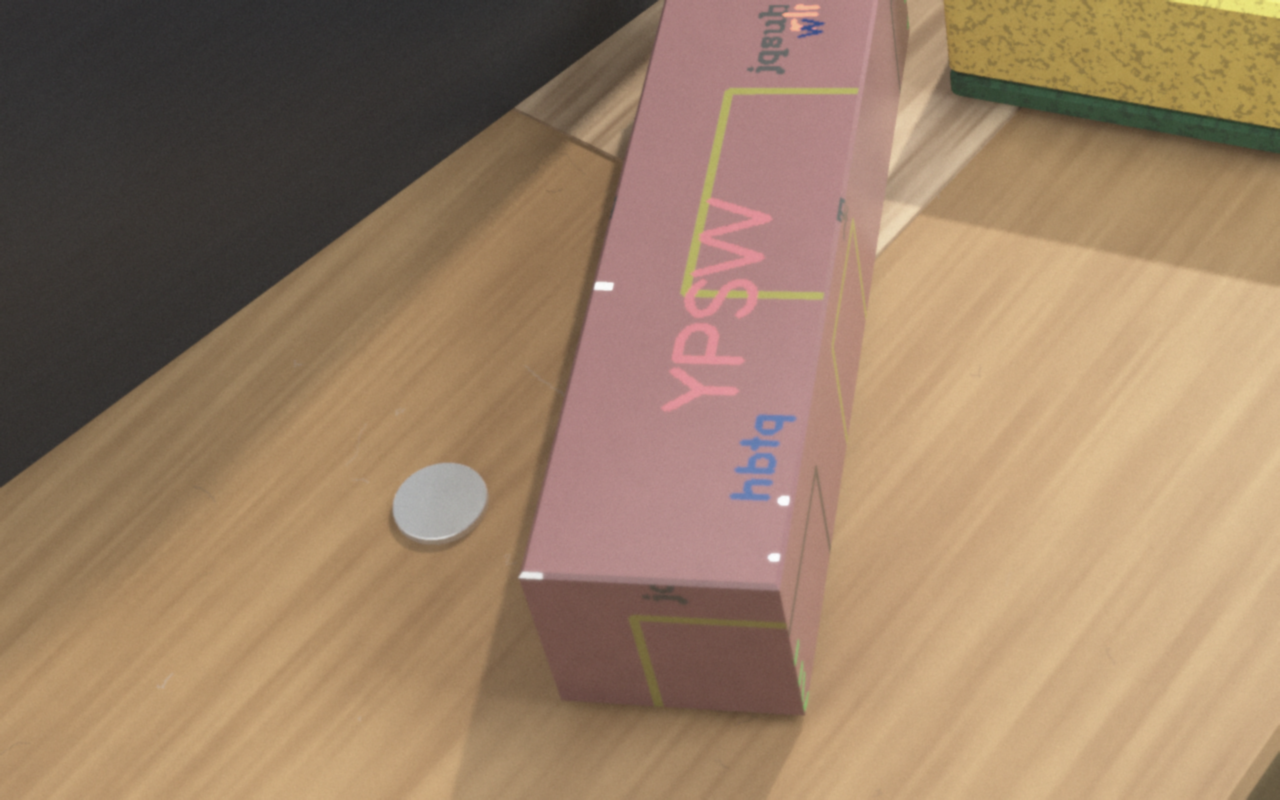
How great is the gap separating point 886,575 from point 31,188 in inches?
6.89

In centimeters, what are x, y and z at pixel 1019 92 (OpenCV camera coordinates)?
(7.9, -6.4, 48.7)

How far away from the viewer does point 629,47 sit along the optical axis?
525 millimetres

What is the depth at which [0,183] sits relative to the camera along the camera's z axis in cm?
43.2

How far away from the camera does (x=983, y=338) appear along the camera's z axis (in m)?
0.45

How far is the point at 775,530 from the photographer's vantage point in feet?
1.25

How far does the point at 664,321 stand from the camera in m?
0.42

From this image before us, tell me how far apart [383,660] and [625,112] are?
5.73 inches

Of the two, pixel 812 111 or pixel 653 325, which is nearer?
pixel 653 325

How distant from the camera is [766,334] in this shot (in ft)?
1.34

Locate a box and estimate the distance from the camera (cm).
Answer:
[720,361], 40.7 cm

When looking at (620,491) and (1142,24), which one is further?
(1142,24)

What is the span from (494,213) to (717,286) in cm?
9.4

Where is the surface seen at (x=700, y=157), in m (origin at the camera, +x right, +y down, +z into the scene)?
(0.011, -0.046, 0.441)

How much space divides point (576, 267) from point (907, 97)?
8.1 cm

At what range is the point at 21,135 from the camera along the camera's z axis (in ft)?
1.41

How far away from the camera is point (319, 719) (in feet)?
1.38
